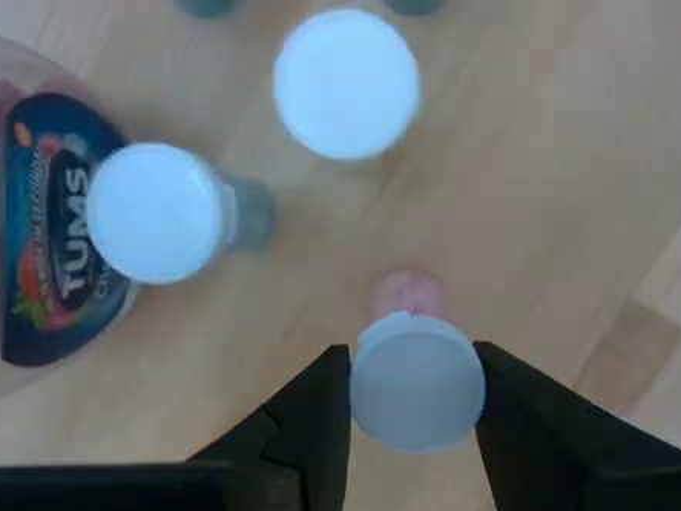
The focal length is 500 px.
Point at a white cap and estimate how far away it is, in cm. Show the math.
Position in the image: (345, 79)
Edge pixels: (273, 84), (419, 84)
Size in pixels = 419 − 273 = 146 px
Physical size ≈ 2.6 cm
Distance = focal length × physical size ÷ size in pixels = 500 × 2.6 ÷ 146 = 8.9 cm
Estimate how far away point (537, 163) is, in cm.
15.1
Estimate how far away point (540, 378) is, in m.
0.087
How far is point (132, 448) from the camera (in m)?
0.164
